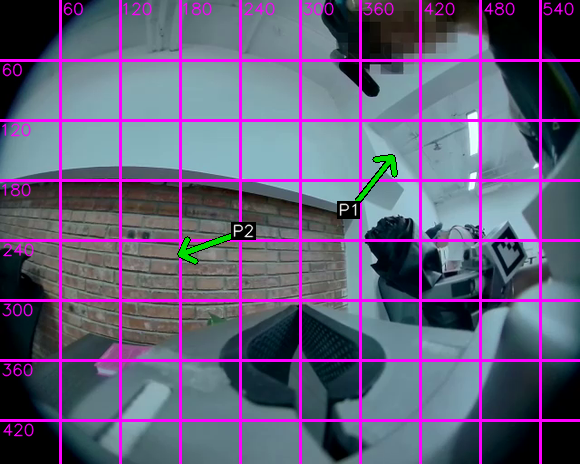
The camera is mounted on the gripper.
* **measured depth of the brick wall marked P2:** 443 mm
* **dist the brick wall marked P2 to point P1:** 1534 mm
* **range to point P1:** 896 mm
